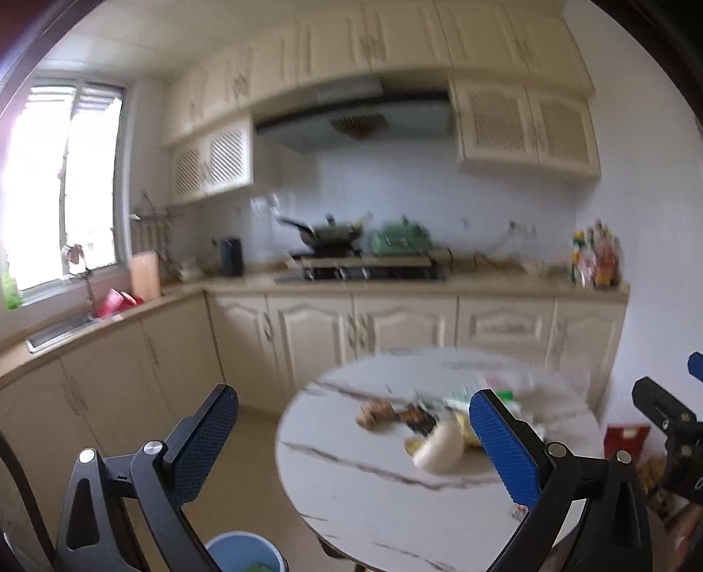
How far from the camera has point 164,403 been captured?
3.288 feet

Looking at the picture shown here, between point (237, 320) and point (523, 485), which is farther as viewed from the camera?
point (237, 320)

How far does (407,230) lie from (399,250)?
3.74 inches

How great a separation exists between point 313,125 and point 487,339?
1.25 metres

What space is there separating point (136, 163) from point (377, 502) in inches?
82.90

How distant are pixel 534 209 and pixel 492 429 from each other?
1706 mm

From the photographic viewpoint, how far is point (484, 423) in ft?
0.30

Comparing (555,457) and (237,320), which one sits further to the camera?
(237,320)

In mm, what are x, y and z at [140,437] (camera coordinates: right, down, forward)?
(-934, 636, 813)

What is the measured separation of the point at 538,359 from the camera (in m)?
0.98

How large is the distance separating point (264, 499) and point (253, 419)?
59.4 cm

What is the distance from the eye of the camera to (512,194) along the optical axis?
1.37 m

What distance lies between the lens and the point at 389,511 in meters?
0.24

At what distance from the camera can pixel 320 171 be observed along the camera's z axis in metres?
1.67

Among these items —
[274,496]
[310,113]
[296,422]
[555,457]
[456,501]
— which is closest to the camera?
[555,457]

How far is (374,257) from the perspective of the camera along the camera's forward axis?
1214 millimetres

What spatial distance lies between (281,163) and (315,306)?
1110mm

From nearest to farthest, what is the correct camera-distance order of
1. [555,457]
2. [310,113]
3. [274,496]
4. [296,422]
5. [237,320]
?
[555,457], [296,422], [274,496], [310,113], [237,320]

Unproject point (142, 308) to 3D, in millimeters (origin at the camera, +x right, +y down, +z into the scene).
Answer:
(-931, 79, 979)

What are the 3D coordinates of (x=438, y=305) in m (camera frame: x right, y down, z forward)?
(0.346, 0.076, 1.065)

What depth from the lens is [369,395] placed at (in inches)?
19.29

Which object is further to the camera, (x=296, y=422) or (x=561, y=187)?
(x=561, y=187)

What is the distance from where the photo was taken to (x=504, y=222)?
1.42m
